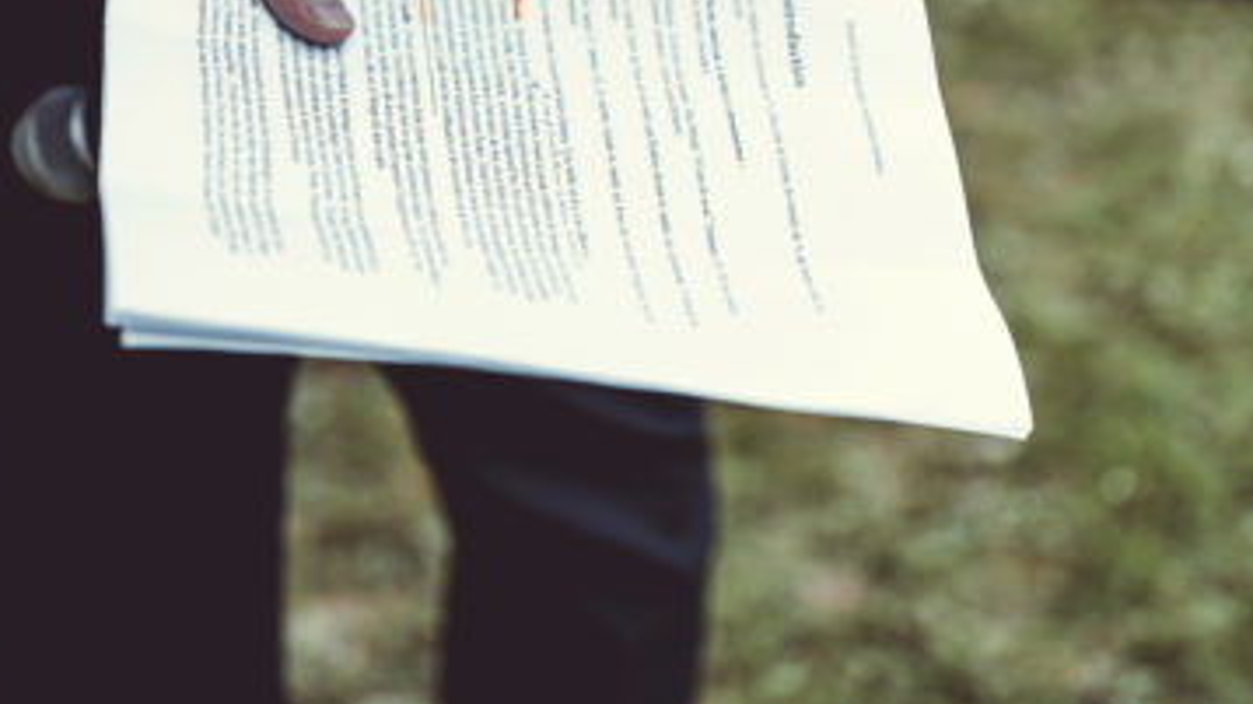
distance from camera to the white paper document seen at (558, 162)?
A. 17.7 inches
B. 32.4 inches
B
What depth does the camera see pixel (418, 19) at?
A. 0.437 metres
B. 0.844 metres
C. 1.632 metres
B
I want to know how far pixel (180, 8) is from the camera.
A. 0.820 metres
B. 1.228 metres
A
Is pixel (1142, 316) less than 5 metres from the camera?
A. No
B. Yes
B
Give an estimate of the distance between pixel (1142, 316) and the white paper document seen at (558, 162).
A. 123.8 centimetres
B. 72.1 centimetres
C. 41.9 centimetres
A
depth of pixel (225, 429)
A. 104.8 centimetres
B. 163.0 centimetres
A
